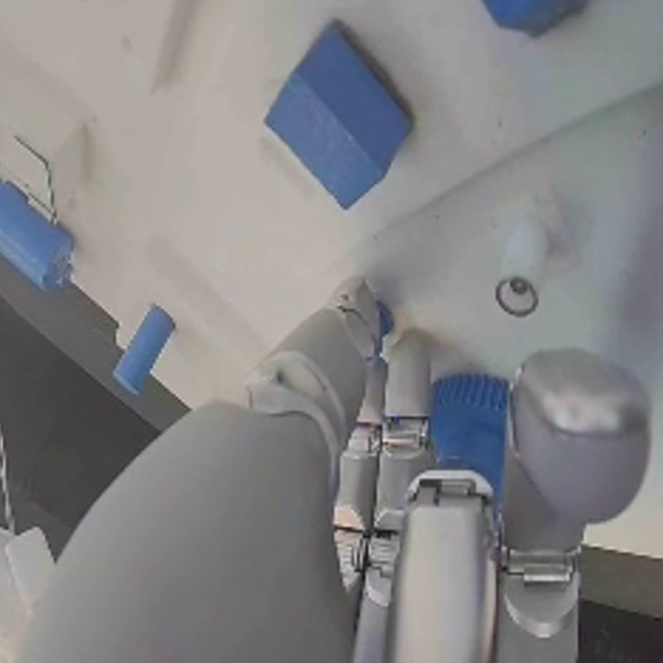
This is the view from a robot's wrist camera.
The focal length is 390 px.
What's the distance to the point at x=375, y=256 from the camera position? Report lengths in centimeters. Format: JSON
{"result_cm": 11.3}
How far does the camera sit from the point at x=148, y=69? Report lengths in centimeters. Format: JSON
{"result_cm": 9.2}
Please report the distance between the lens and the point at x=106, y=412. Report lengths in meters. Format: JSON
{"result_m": 1.122}
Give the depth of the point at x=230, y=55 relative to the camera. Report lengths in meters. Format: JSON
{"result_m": 0.085}
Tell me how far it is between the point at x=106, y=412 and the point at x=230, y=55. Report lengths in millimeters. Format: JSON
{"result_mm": 1285}
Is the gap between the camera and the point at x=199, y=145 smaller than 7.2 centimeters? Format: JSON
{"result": false}
